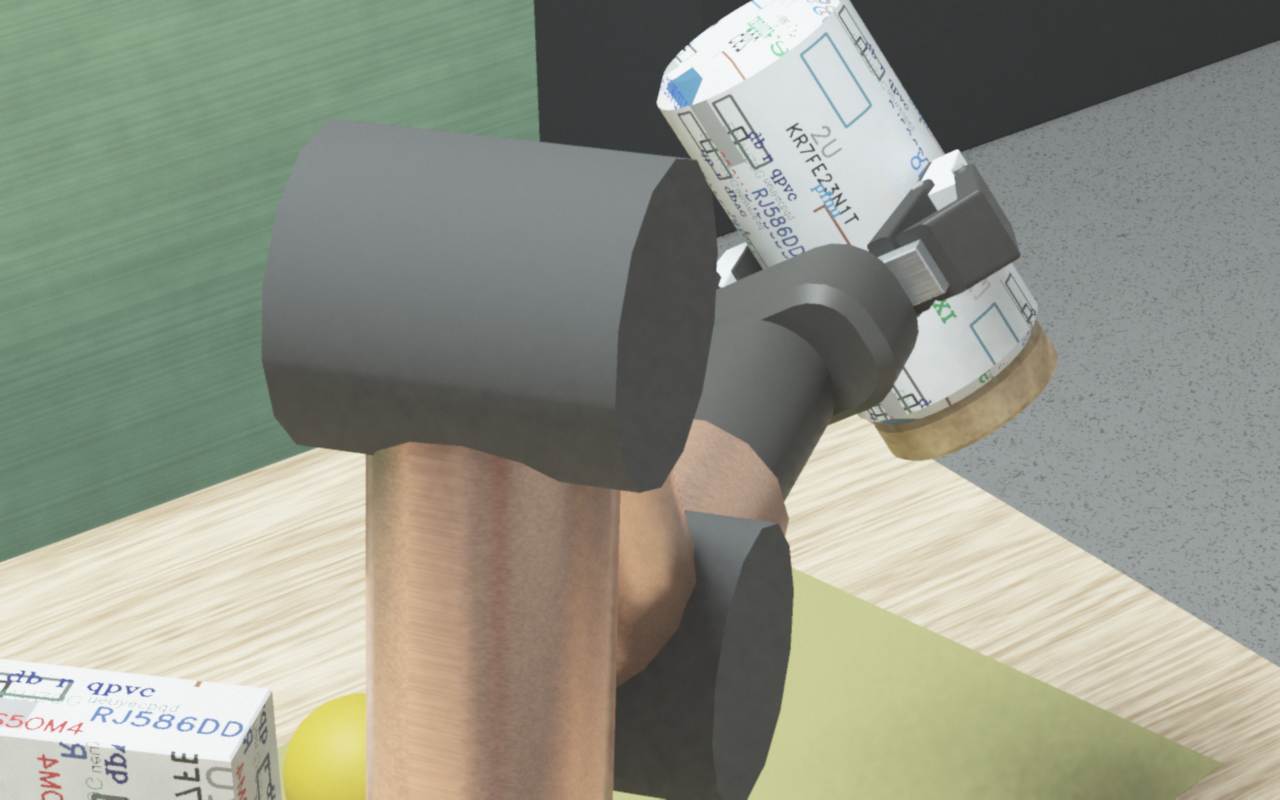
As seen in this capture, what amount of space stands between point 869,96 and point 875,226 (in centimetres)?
4.0

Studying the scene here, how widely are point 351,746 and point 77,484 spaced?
0.426 m

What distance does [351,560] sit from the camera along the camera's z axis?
1.471 m

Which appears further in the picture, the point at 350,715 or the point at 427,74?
the point at 427,74

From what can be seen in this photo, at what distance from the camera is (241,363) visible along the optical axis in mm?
1681

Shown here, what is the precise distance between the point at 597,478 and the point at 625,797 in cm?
51.9

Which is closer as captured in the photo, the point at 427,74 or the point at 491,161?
the point at 491,161

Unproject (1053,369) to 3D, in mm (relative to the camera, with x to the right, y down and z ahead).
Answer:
(133, -10, 1177)

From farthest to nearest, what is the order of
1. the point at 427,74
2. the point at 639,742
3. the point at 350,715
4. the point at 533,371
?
the point at 427,74 > the point at 350,715 > the point at 639,742 > the point at 533,371

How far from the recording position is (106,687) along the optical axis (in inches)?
41.55

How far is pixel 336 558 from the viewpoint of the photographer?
147.3cm

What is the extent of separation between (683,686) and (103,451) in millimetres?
762

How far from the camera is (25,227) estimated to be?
1.583 metres

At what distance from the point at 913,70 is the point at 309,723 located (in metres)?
2.124

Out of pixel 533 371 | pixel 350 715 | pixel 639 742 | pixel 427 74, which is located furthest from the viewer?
pixel 427 74

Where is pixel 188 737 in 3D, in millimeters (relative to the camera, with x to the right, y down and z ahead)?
(-128, 95, 1032)

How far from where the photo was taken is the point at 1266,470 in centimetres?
288.0

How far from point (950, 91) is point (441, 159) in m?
2.581

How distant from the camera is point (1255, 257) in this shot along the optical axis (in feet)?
10.518

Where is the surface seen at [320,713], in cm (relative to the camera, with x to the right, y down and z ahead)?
(-11.2, 11.0, 127.8)

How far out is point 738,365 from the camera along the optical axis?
1.057 metres

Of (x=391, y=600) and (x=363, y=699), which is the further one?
(x=363, y=699)

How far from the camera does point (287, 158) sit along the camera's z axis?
165.3cm
